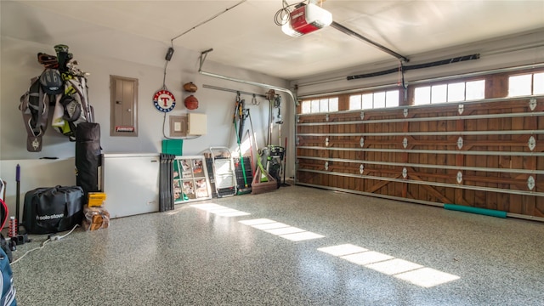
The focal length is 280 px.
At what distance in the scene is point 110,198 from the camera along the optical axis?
4039 mm

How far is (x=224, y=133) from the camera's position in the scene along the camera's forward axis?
6285mm

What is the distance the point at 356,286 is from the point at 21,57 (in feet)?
16.5

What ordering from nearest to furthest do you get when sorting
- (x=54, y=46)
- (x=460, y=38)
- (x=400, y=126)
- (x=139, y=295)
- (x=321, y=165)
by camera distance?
(x=139, y=295) → (x=54, y=46) → (x=460, y=38) → (x=400, y=126) → (x=321, y=165)

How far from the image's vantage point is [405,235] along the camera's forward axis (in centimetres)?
359

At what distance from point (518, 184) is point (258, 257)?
435 centimetres

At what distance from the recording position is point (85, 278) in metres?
2.33

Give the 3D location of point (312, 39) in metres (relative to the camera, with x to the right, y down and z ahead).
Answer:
(0.68, -1.92, 4.72)

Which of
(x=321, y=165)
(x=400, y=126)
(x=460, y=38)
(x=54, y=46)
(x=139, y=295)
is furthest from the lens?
(x=321, y=165)

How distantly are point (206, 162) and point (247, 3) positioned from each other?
3.22 meters

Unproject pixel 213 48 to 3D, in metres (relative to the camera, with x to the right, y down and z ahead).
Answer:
(-1.11, -1.98, 5.32)

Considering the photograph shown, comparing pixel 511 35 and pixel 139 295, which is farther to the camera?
pixel 511 35

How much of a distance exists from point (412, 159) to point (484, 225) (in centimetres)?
179

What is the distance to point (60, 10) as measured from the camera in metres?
3.92

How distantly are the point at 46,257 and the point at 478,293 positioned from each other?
3.86 meters

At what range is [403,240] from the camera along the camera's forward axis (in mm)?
3365

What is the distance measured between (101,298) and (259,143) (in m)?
5.26

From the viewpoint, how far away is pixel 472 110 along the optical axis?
4777 mm

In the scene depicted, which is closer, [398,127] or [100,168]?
[100,168]

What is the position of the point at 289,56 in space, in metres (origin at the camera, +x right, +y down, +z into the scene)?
(0.35, -1.96, 5.67)

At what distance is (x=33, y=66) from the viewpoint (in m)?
3.92

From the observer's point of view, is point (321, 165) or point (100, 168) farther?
point (321, 165)

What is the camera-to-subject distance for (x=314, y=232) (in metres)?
3.63
